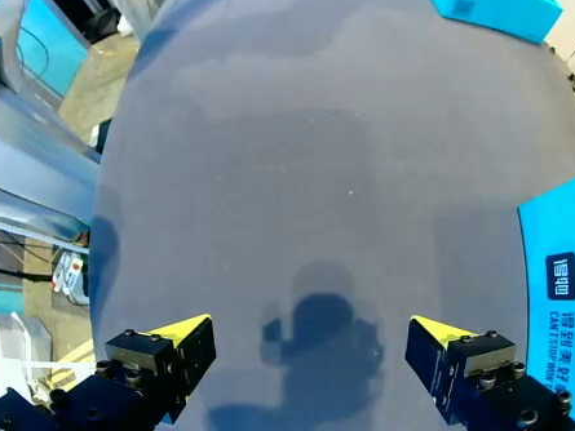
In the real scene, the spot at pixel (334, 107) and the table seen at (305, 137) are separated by 61 millimeters, point to point.
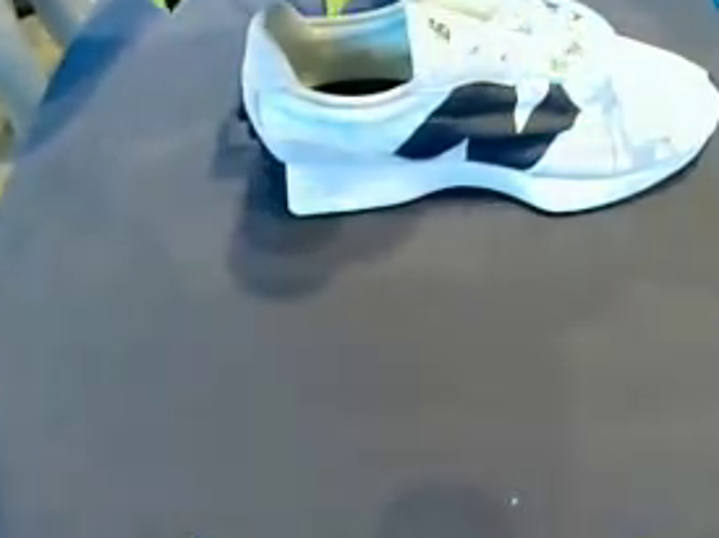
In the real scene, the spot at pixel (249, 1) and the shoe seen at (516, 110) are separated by 319 millimeters, point to point.
